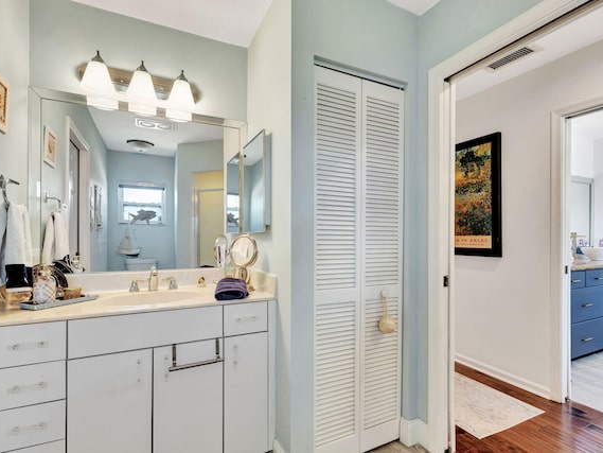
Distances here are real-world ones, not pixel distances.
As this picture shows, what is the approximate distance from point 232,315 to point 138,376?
49cm

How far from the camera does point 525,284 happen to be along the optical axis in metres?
2.54

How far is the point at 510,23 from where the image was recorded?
1.42 m

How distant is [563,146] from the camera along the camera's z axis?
2.34 metres

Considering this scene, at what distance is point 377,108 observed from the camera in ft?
6.07

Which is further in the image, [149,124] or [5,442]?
[149,124]

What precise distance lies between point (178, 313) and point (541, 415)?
2492mm

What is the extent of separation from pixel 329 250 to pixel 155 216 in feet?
3.92

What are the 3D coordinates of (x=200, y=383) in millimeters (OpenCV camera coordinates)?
(-500, 781, 1569)

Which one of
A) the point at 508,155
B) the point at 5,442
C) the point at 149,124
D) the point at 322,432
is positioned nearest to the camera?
the point at 5,442

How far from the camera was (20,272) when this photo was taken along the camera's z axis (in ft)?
4.63

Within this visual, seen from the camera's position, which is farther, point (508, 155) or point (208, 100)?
point (508, 155)

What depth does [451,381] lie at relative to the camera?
1.78 meters

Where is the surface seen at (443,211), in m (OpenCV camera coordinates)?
(0.82, -0.09, 1.79)

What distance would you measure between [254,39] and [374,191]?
1329 mm

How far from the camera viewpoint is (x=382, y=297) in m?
1.85

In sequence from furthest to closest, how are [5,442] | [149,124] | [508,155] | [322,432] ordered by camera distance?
[508,155] > [149,124] > [322,432] > [5,442]

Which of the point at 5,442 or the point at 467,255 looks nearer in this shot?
the point at 5,442

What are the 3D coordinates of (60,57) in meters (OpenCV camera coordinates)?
(-1.37, -0.96, 1.81)

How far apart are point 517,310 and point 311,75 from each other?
248 cm

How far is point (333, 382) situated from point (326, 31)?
74.3 inches

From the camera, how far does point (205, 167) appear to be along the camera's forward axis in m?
2.22

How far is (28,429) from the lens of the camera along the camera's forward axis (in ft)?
4.19
